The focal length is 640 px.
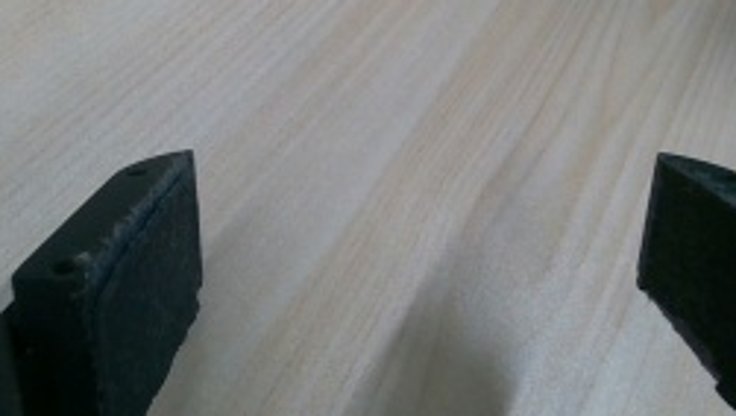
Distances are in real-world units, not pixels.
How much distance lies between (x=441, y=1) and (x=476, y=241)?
0.069 m

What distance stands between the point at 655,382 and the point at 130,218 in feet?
0.359

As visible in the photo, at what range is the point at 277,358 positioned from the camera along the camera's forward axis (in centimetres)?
11.3

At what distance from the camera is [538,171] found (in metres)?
0.148

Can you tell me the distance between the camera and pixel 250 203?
12.5 cm

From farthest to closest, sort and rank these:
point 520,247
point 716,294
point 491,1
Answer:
point 491,1
point 520,247
point 716,294

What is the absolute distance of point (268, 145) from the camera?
0.132 m

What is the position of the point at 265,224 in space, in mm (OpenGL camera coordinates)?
(-20, -3, -124)

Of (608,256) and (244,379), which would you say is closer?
(244,379)

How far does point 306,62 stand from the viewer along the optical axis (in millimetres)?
144

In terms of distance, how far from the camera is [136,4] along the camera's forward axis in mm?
138

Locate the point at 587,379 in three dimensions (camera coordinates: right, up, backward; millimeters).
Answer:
(43, -33, -128)

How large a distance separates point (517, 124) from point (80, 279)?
114mm

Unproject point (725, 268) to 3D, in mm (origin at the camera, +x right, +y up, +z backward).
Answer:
(46, -8, -82)

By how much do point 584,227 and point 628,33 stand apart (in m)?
0.071

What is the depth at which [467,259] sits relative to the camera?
133 mm

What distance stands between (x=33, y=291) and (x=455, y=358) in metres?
0.080

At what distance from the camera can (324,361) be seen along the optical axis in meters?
0.115

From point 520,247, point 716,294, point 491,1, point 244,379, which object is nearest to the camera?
point 716,294

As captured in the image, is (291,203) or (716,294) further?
(291,203)

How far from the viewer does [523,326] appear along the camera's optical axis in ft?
0.424

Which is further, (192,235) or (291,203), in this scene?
(291,203)
